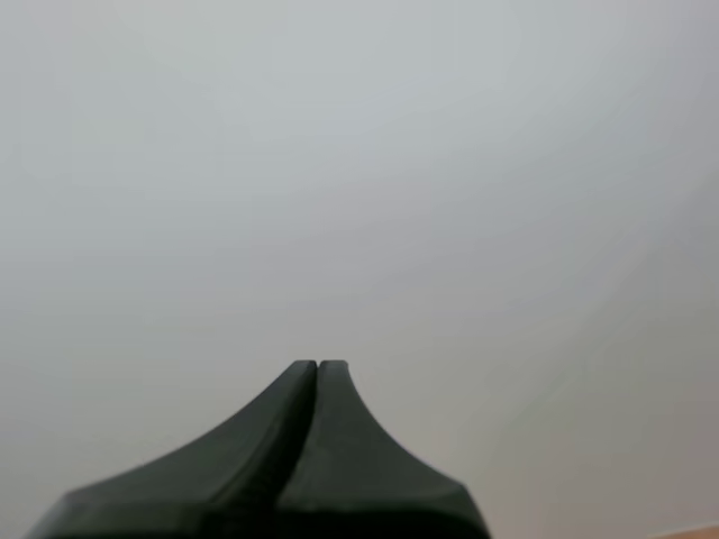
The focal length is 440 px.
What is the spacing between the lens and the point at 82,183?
444mm

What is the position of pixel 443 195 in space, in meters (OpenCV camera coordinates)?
(0.075, -0.072, 0.433)

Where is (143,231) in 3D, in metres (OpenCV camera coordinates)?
(-0.230, -0.038, 0.446)

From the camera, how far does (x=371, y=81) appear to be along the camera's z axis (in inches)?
16.78

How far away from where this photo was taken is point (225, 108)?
433mm

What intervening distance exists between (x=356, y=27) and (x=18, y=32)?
33.3cm

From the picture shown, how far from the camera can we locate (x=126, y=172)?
44.1cm

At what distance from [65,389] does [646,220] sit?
0.624 metres

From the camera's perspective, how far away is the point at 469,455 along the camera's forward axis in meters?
0.447

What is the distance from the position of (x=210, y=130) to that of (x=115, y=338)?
238 millimetres

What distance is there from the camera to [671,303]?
0.430m

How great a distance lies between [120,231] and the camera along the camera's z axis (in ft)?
1.465

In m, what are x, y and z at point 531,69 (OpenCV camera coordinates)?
(0.159, -0.194, 0.421)

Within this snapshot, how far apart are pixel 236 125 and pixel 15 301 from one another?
30.1cm

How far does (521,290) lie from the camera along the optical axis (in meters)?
0.436

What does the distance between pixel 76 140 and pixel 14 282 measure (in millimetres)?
164

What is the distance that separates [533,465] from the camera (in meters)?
0.444

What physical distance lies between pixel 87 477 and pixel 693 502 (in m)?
0.632
